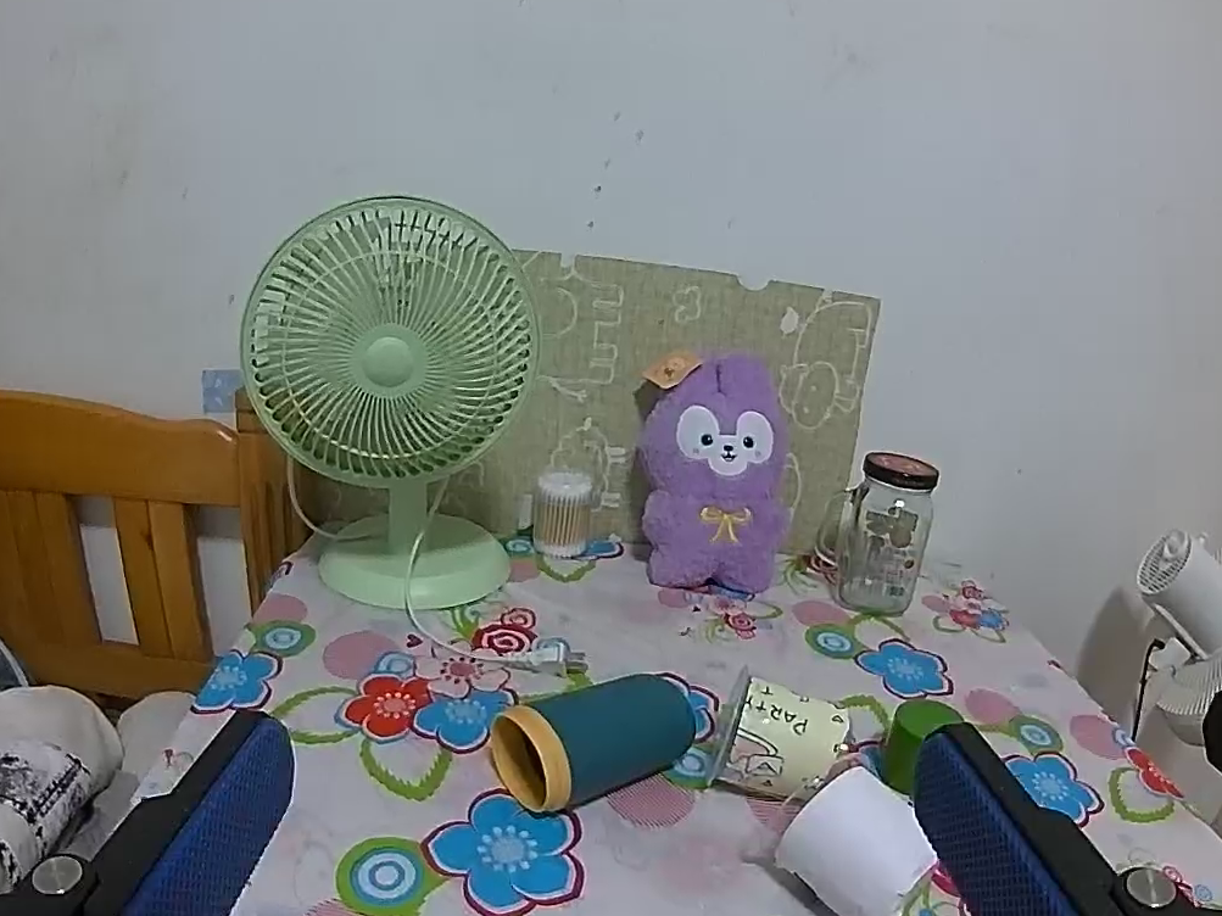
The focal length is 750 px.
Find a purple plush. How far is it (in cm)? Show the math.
Location: (715, 435)
Edges: (713, 357), (713, 580)
Apparent span = 580 − 357 = 223 px
True span ≈ 21.0 cm
Depth = focal length × true span ÷ apparent span = 750 × 21.0 ÷ 223 = 70.6 cm
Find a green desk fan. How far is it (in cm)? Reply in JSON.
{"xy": [391, 324], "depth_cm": 48.1}
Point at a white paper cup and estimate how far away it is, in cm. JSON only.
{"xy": [858, 847], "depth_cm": 31.4}
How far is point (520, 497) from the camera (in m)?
0.748
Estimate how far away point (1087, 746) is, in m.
0.470
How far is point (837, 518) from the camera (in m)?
0.787
